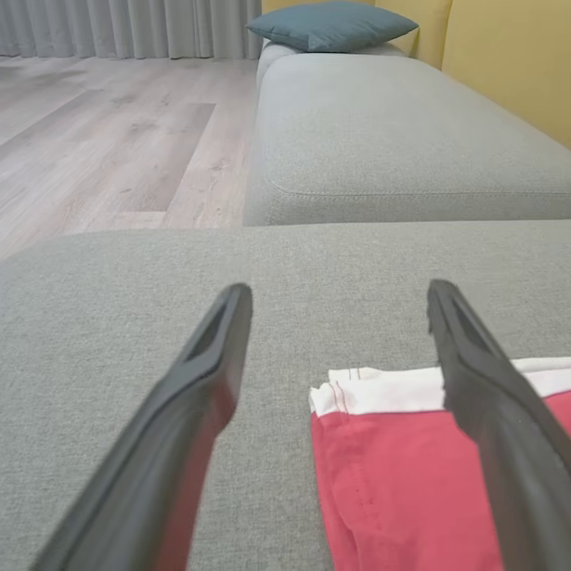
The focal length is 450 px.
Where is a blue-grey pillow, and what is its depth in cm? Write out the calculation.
Position in the image: (334, 26)
Opposite edges: (247, 26), (417, 26)
Apparent size = 417 - 247 = 170 px
Actual size ~ 64.8 cm
Depth = focal length * actual size / apparent size = 450 * 64.8 / 170 = 171.5 cm
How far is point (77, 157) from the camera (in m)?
1.595
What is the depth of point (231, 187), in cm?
143.3
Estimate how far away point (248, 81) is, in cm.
280.3
